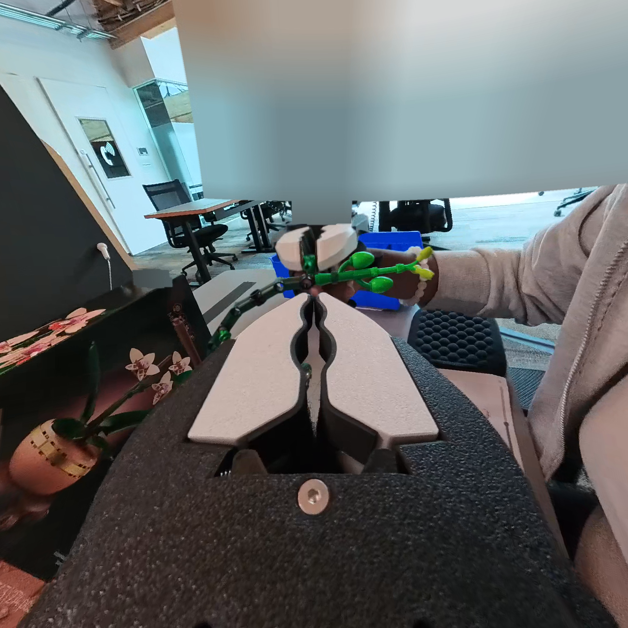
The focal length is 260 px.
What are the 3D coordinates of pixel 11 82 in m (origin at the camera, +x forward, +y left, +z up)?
(3.180, 3.646, 2.789)

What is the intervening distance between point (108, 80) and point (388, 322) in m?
6.16

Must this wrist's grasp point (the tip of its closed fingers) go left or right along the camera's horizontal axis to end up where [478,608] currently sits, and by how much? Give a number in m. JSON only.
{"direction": "right", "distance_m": 0.023}

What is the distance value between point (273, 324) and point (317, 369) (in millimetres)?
322

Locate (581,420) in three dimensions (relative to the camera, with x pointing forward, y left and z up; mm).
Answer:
(213, -216, -86)

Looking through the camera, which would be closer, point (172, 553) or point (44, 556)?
point (172, 553)

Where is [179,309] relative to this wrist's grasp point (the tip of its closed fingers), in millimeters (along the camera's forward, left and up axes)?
(163, 157, -3)

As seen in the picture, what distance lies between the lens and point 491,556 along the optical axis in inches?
1.66

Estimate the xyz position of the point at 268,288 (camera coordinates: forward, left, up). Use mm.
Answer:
(155, 27, 15)

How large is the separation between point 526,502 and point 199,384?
82 mm

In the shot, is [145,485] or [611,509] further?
[611,509]

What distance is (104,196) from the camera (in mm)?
4120

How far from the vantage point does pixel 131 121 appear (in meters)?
4.49

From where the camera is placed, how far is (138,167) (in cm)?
461.8

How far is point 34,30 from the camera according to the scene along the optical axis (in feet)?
10.93

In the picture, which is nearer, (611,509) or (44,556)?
(611,509)

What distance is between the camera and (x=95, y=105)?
156.85 inches

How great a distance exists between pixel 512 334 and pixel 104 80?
6289 mm

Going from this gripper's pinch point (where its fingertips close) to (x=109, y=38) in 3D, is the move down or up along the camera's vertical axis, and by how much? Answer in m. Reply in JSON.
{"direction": "up", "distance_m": 4.195}

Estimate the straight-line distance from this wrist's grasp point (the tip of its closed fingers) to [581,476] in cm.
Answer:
29.2

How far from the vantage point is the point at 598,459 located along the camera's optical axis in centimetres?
18.8

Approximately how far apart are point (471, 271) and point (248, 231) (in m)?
4.80

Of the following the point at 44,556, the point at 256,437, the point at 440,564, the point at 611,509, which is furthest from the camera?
the point at 44,556

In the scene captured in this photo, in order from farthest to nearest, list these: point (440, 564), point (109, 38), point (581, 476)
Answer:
1. point (109, 38)
2. point (581, 476)
3. point (440, 564)

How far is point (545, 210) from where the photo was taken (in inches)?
121.56

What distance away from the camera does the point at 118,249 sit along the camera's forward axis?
36.4 cm
